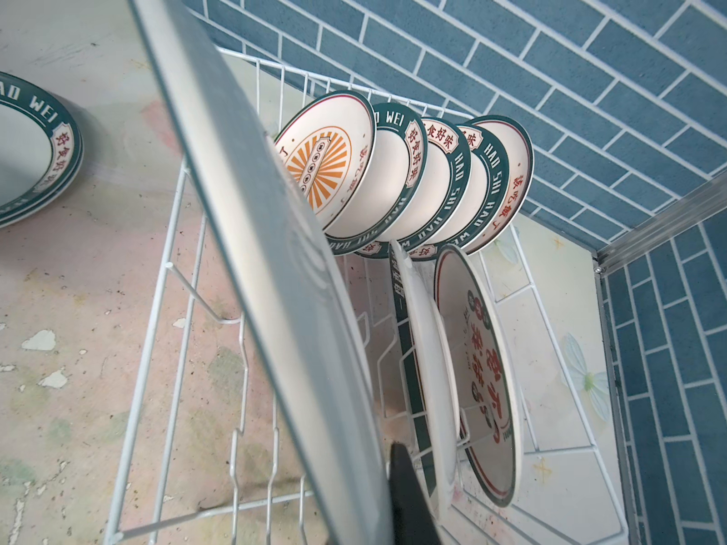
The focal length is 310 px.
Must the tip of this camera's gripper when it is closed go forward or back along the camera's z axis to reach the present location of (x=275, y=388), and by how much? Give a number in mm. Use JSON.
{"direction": "back", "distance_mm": 42}

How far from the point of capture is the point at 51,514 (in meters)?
0.22

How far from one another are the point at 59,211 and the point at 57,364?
15.2 cm

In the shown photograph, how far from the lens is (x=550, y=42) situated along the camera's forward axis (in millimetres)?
406

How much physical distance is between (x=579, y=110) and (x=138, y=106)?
0.61 metres

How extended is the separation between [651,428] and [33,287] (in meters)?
0.76

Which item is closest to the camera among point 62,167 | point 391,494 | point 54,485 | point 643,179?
point 391,494

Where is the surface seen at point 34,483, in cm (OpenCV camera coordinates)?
(-24.0, 14.4, 22.9)

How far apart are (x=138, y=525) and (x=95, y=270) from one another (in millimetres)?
216

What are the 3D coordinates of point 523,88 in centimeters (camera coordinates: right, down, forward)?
(23.8, -25.4, 45.4)

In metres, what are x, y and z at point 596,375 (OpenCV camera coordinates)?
(0.346, 0.143, 0.433)

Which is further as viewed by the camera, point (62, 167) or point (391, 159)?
point (62, 167)

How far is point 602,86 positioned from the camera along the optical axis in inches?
16.56

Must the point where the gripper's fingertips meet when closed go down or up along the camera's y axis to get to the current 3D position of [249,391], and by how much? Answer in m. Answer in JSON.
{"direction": "down", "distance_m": 0.054}

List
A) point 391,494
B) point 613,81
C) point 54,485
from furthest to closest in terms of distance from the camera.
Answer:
1. point 613,81
2. point 54,485
3. point 391,494

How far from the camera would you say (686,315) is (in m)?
0.44

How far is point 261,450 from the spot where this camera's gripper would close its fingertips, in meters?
0.23

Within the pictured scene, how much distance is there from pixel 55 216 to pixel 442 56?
509mm

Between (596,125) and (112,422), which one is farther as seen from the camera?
(596,125)

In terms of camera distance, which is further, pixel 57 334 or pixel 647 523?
pixel 647 523

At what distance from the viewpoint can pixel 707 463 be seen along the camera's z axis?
347 mm

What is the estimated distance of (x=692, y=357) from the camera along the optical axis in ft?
1.34

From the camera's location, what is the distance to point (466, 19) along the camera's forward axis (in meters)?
0.42

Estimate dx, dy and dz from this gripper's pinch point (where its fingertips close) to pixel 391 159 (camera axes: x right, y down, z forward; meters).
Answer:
(0.025, -0.155, 0.207)

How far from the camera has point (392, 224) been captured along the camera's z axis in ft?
0.92

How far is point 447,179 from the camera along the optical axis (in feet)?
1.03

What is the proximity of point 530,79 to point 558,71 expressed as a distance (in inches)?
1.38
